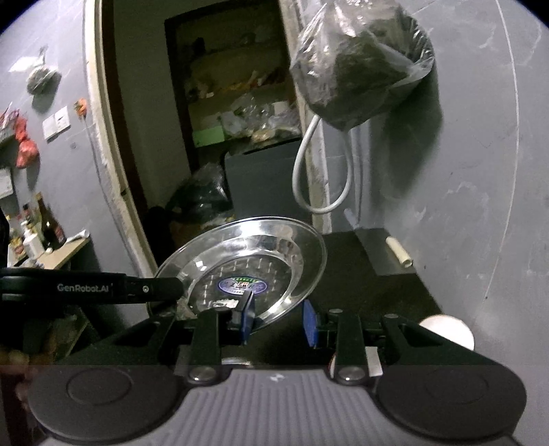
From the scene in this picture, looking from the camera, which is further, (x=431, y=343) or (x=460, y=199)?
(x=460, y=199)

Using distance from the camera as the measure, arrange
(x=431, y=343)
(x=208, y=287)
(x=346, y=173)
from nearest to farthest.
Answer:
(x=431, y=343)
(x=208, y=287)
(x=346, y=173)

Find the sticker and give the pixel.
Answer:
(242, 284)

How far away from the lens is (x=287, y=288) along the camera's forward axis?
7.13 inches

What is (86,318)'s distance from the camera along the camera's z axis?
0.96m

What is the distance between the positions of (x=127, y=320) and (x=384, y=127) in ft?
4.47

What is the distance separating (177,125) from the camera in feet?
6.14

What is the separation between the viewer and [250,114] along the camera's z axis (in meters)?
1.90

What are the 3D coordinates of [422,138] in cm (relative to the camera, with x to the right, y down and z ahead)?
(23.0, -15.7, 33.6)

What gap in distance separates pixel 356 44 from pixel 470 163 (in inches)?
8.01

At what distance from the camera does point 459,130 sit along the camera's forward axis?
236 millimetres

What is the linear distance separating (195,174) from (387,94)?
1.80m

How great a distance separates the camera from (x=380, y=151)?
0.53 metres

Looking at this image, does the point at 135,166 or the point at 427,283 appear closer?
the point at 427,283

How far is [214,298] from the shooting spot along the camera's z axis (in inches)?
7.61

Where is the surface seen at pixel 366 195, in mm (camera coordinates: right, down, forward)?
(257, -122, 707)

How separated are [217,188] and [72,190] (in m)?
1.13

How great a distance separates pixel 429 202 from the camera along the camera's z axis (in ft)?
1.17
